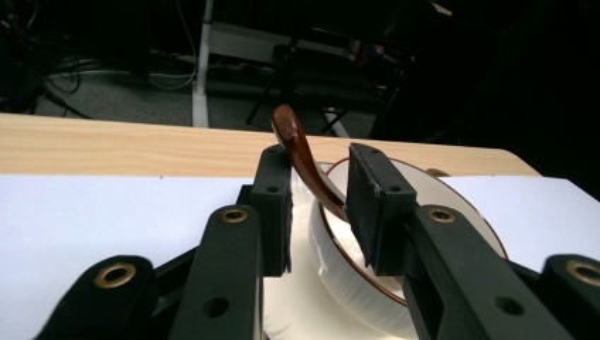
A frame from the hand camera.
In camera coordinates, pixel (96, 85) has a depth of 142 cm.
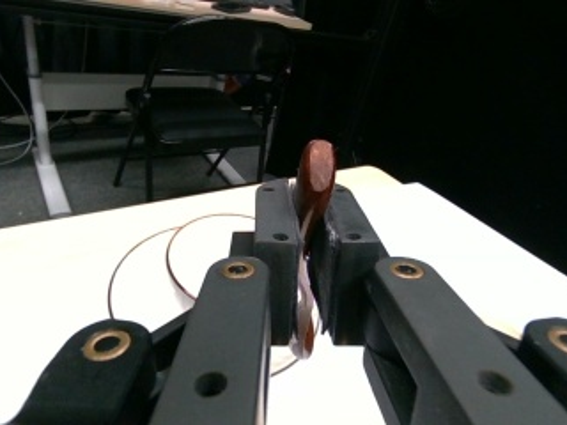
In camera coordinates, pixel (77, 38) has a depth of 139 cm.
